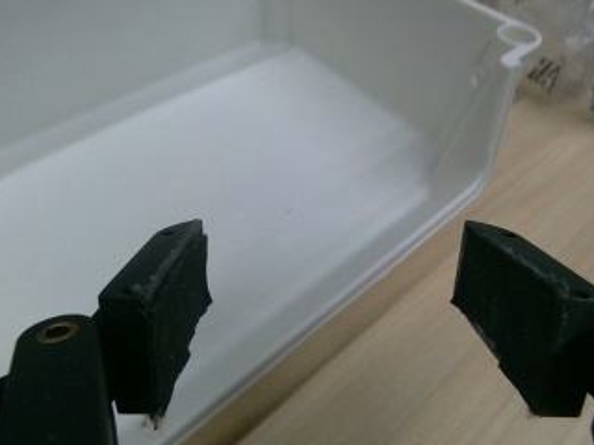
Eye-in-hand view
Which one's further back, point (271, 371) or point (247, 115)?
point (247, 115)
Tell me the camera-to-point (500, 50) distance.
17.8 cm
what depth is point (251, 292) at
18.7 cm
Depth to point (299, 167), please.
23.4 cm
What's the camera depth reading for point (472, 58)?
20.3 cm
